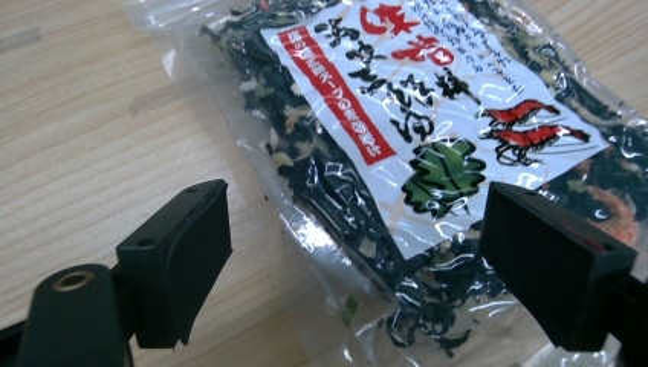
Operator: Tell me how far into the scene the spot at (69, 227) sits, measured from the camera.
Robot: 13.3 centimeters.
Operator: From where this photo was taken, how far away is the spot at (430, 306)?
Robot: 10.4 centimeters.
Operator: distance camera the spot at (457, 295)
Robot: 10.4 centimeters.
Operator: Of the spot at (141, 193) and the spot at (592, 271), which sits deeper in the scene?
Robot: The spot at (141, 193).
Operator: Where along the depth axis is the spot at (257, 283), counting from the camera?
Robot: 12.8 centimeters.
Operator: Let me know the depth of the spot at (28, 159).
Robot: 14.2 centimeters.
